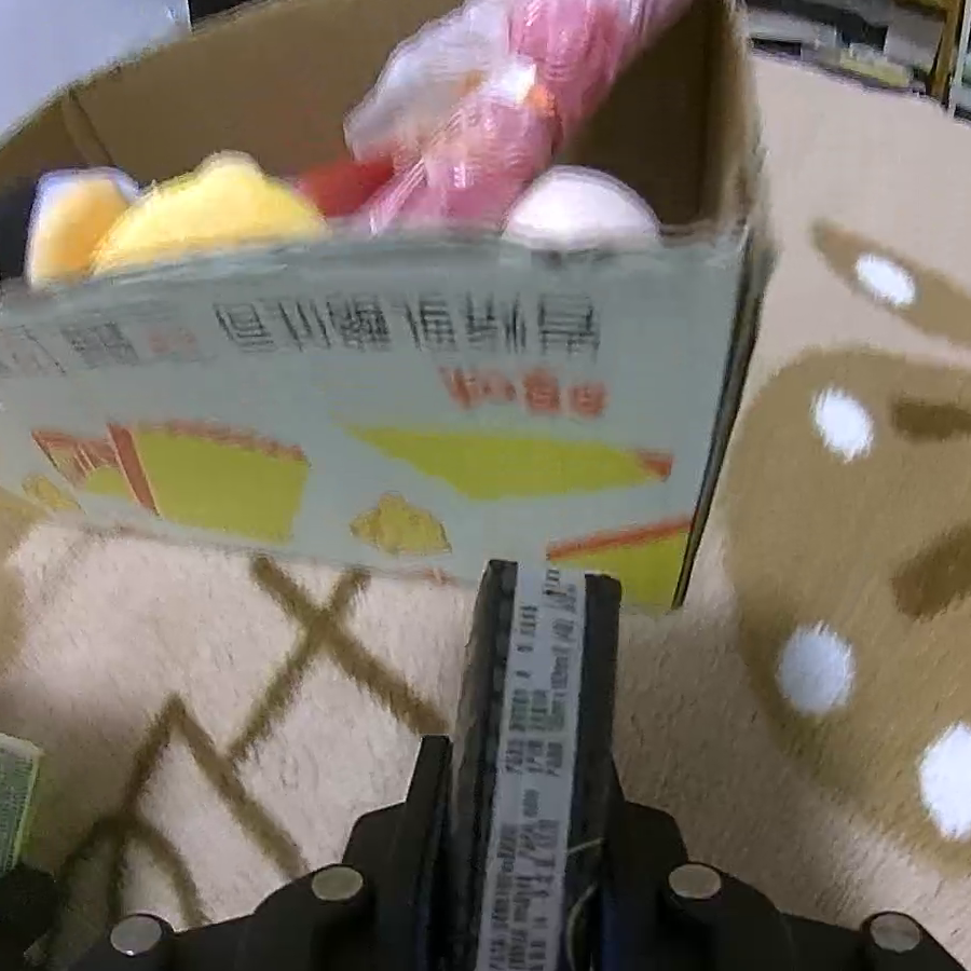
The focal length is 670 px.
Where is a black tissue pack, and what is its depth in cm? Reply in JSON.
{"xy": [533, 789], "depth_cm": 7.9}
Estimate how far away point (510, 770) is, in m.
0.08
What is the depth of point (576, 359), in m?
0.08
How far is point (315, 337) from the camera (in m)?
0.09
